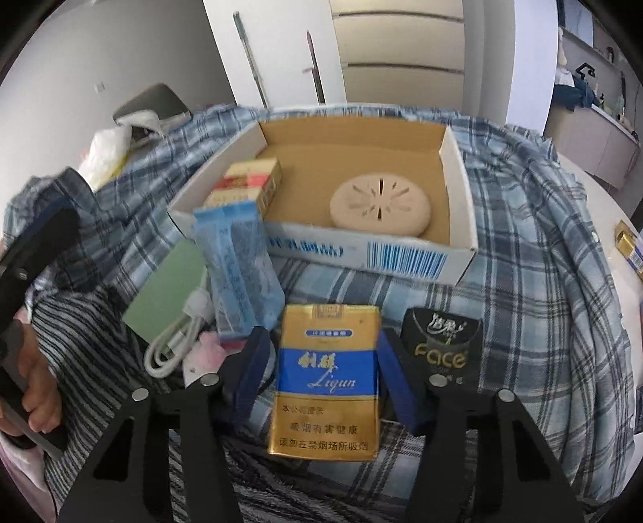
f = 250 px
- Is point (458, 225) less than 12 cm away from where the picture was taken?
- No.
